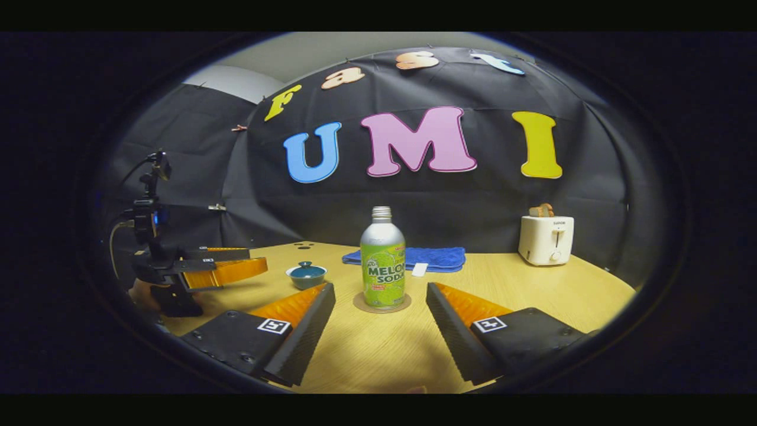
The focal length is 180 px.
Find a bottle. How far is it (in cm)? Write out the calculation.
Location: (382, 241)
Opposite edges: (361, 257), (404, 257)
Span in the image = 404 - 361 = 43 px
True span ≈ 6.1 cm
Depth = focal length × true span / span in the image = 180 × 6.1 / 43 = 25.5 cm
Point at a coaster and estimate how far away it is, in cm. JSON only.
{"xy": [358, 300], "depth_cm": 28.4}
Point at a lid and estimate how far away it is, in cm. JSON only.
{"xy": [309, 271], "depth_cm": 31.5}
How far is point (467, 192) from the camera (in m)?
0.506
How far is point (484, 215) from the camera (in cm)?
50.9
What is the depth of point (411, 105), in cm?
45.8
